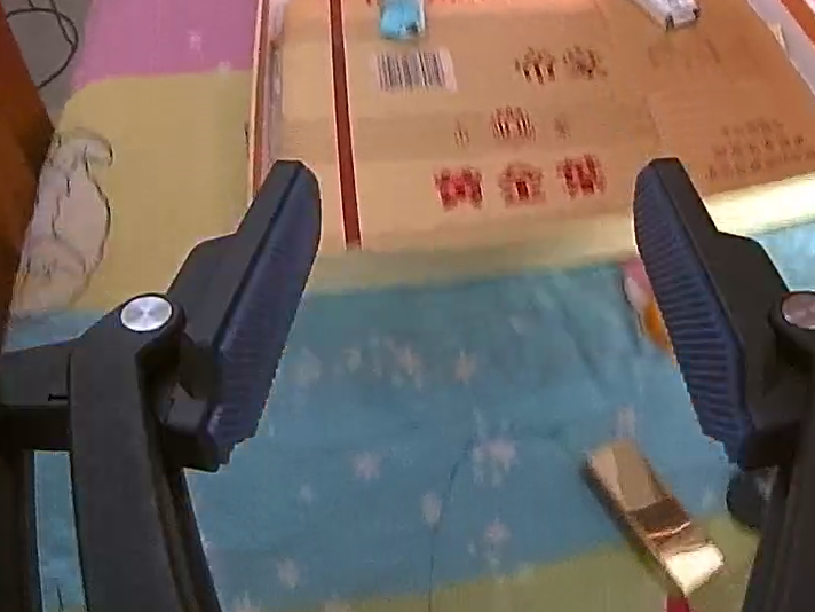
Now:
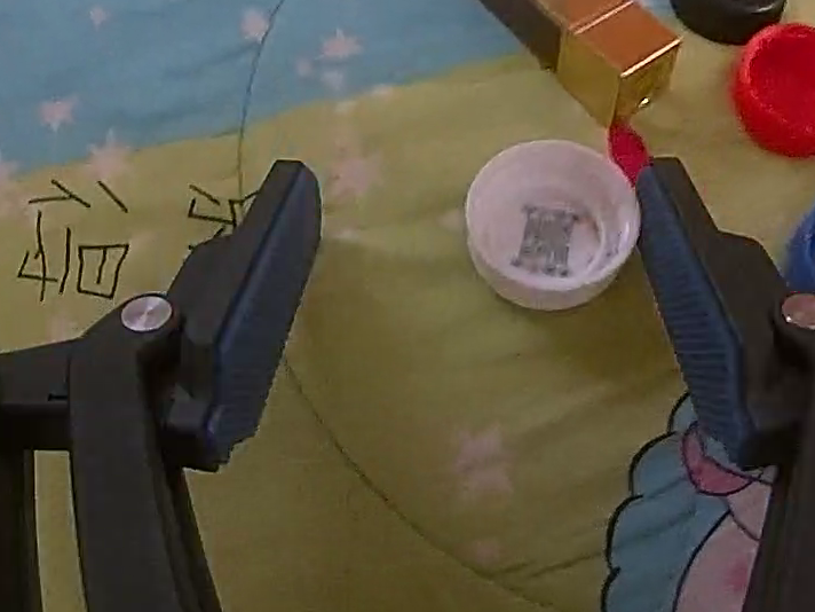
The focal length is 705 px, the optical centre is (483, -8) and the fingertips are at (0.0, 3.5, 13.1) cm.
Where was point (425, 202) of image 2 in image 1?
out of view
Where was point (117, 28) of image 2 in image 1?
[325, 507]
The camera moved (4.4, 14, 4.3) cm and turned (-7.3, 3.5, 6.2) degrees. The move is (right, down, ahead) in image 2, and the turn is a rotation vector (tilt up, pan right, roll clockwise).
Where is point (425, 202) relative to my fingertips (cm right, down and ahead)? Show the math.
In image 1: out of view, so can't triangulate
Depth ≈ 13.1 cm
Right of the camera = (x − centre x) × depth ÷ focal length = (425 − 483) × 13.1 ÷ 705 = -1.1 cm
Down from the camera = (y − centre y) × depth ÷ focal length = (202 − (-8)) × 13.1 ÷ 705 = 3.9 cm
Offset = (right, down, depth) − fingertips = (-1.1, 3.9, 13.1) − (0.0, 3.5, 13.1) = (-1.1, 0.4, 0.0) cm
Is that point where the fingertips would close? yes
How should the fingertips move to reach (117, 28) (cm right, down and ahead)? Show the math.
In image 1: (325, 507)
Lens distortion: too large to triangulate
Depth ≈ 15.8 cm
Right of the camera ≈ -9.1 cm
Down from the camera ≈ 0.9 cm
Offset = (right, down, depth) − fingertips = (-9.1, 0.9, 15.8) − (0.0, 3.5, 13.1) = (-9.1, -2.6, 2.7) cm
Is that point where the fingertips would close? no
